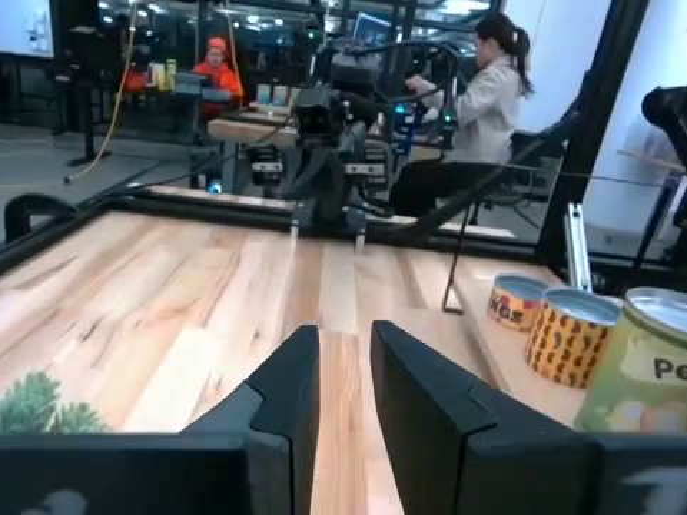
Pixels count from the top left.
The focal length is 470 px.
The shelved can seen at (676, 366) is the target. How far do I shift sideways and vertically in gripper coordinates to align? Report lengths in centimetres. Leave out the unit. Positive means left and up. [-19.6, -8.5]
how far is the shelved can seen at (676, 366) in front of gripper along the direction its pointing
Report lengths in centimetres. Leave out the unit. 12.2
